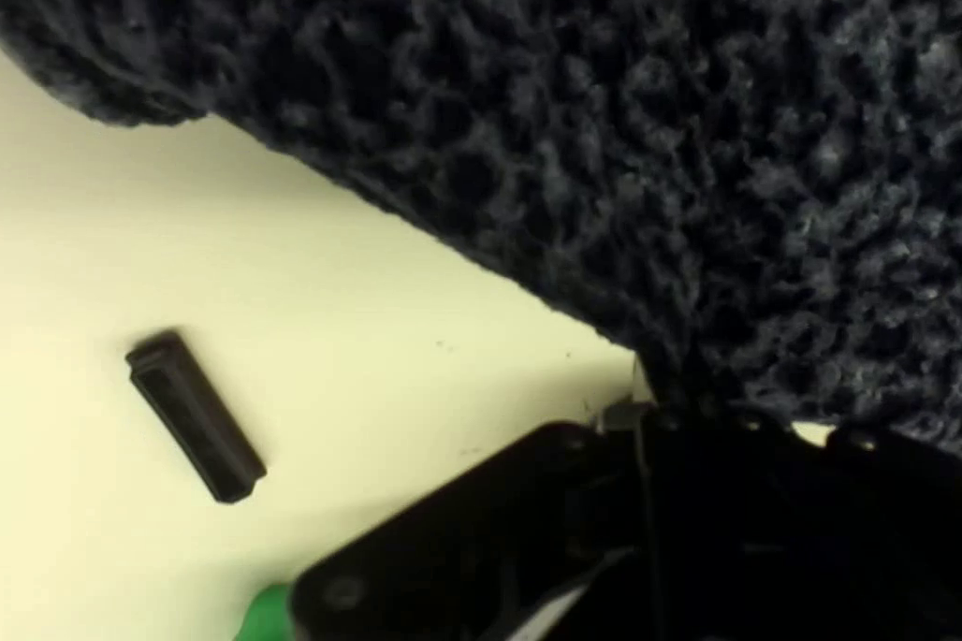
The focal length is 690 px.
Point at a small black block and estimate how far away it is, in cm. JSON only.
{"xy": [197, 416], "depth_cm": 25.7}
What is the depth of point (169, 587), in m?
0.292
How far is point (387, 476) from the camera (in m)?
0.306
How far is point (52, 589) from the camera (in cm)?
27.7
